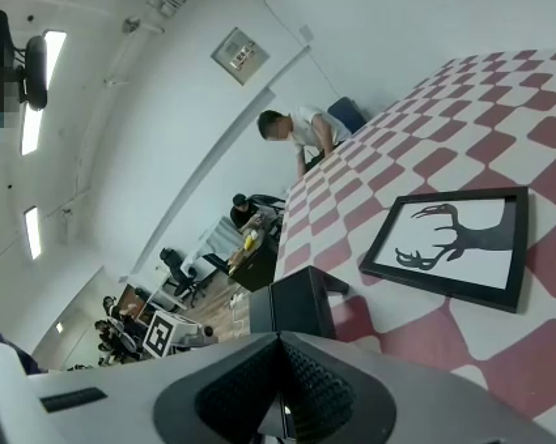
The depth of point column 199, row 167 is two hundred seventy centimetres.
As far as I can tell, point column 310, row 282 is twenty-one centimetres from the camera.
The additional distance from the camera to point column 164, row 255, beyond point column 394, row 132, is three hundred centimetres.
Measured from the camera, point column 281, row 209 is one hundred ninety-nine centimetres away.
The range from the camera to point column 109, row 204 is three hundred two centimetres.
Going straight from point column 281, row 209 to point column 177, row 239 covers two hundred thirty-nine centimetres.
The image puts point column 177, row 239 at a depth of three hundred forty centimetres.
